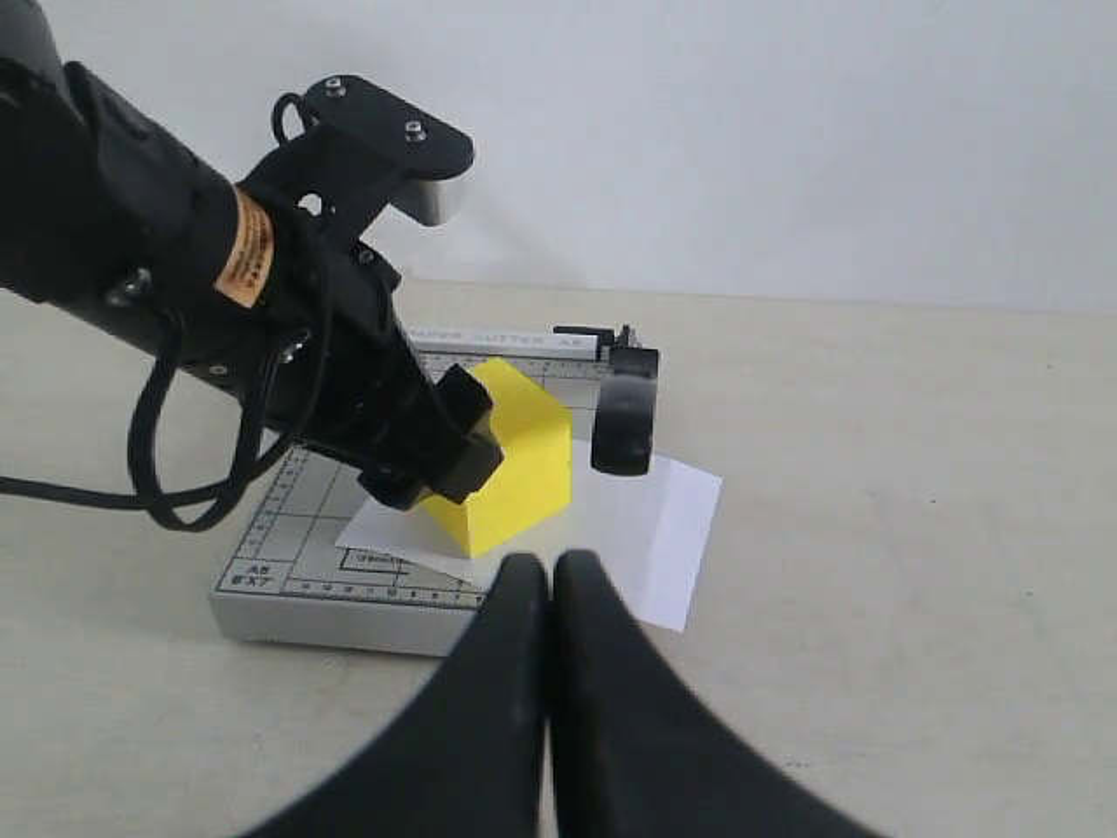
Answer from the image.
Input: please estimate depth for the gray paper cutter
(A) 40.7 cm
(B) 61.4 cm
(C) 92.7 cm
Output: (A) 40.7 cm
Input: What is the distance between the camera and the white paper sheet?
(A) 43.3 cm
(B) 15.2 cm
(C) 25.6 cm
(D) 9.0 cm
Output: (A) 43.3 cm
